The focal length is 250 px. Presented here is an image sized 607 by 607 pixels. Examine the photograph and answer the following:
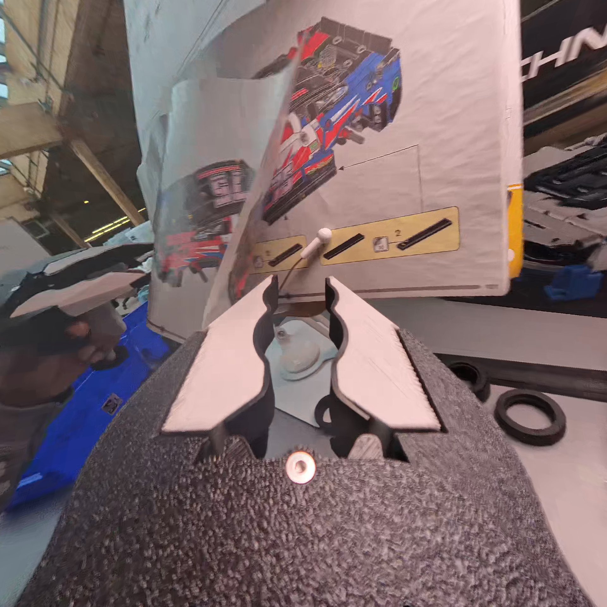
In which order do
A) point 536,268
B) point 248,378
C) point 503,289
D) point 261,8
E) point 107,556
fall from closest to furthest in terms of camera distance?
point 107,556 < point 248,378 < point 503,289 < point 261,8 < point 536,268

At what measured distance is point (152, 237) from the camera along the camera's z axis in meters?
4.141

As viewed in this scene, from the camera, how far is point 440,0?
0.407 feet

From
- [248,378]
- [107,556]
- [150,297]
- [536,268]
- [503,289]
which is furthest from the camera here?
[536,268]

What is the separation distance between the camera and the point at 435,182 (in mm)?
142

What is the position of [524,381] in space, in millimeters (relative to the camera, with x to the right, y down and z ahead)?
(208, 73, 239)

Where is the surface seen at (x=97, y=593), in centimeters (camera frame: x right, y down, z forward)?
(-3.0, 4.3, 3.7)

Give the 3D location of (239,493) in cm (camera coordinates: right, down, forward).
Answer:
(-1.2, 3.6, 4.8)

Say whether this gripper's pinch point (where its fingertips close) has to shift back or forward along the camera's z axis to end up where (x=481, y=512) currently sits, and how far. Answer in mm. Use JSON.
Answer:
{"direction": "back", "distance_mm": 107}

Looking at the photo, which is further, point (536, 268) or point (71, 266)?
point (536, 268)

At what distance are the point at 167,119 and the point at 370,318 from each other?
0.927 ft

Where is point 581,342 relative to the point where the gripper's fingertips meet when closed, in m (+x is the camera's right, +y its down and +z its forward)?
(0.266, 0.052, 0.090)

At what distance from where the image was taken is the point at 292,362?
398 mm

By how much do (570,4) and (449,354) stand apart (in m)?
0.279

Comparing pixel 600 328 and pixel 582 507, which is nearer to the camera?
pixel 582 507

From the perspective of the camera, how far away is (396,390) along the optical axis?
2.84 inches

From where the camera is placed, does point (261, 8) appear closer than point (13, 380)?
Yes

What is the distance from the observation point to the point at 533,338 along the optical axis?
0.880 ft

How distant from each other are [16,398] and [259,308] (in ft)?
0.991

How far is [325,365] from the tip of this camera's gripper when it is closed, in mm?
243

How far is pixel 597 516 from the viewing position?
0.159 meters

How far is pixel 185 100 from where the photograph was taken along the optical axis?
7.41 inches

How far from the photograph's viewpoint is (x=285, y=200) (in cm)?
18.5

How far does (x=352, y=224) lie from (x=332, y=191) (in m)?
0.026

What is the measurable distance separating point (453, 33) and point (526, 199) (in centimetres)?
16.5

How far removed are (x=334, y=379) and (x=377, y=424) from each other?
0.017 m

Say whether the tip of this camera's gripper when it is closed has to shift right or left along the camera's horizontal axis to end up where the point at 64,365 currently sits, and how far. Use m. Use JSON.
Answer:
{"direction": "left", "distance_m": 0.242}
